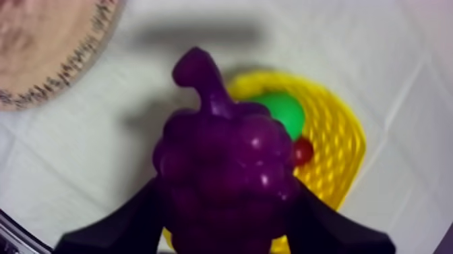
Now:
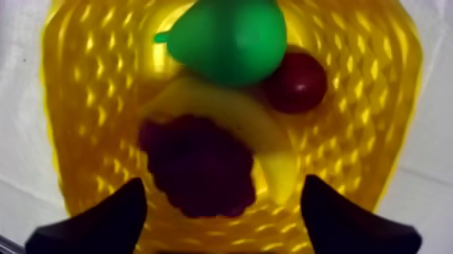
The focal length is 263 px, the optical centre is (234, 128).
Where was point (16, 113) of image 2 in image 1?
[93, 112]
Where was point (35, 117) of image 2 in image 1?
[111, 121]
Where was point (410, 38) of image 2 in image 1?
[362, 142]
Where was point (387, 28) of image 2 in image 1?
[352, 135]
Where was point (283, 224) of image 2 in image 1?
hidden
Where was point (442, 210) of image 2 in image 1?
out of view
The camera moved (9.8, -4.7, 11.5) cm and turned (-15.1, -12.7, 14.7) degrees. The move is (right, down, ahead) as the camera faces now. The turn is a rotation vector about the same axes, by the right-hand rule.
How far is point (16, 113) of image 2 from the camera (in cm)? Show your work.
Match in image 1: (93, 112)
Lens distortion: too large to triangulate
Depth: about 19.2 cm
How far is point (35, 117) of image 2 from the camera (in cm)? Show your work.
Match in image 1: (111, 121)
Lens distortion: too large to triangulate
Depth: about 19.6 cm
